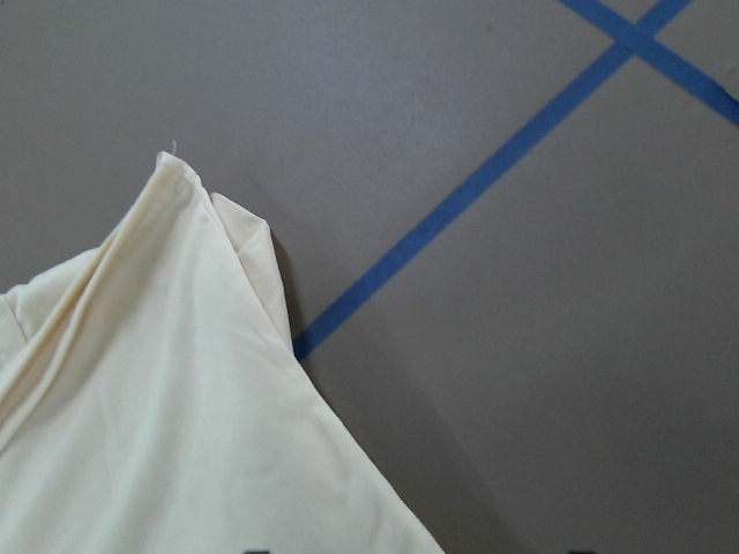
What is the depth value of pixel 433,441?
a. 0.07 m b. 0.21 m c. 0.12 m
b.
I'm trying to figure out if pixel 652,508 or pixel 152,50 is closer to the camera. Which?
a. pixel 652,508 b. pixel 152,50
a.
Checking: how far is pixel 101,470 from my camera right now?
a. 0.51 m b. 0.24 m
b.
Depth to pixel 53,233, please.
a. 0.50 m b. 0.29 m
b.
